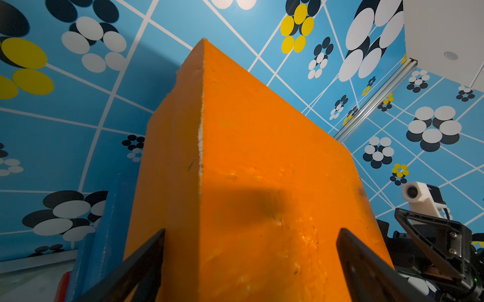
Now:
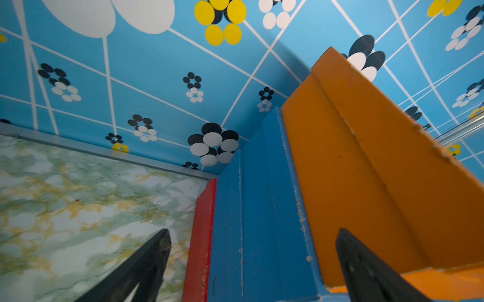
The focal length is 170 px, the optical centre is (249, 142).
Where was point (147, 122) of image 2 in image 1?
out of view
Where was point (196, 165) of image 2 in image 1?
[58, 246]
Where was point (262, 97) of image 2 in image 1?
[129, 147]
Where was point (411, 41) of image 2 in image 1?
[277, 74]
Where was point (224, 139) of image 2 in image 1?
[92, 204]
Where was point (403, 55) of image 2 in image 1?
[277, 85]
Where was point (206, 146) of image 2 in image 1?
[66, 220]
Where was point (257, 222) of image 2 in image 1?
out of view
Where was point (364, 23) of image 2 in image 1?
hidden
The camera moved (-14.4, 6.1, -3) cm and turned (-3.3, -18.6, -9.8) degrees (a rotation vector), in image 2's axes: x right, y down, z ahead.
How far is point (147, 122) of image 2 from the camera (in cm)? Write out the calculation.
Match in image 1: out of view, so can't triangulate
Depth by eye: about 41.9 cm
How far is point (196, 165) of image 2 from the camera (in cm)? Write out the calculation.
Match in image 1: (58, 246)
Lens distortion: small, but non-square pixels can throw off triangulation
Depth by eye: about 56.0 cm
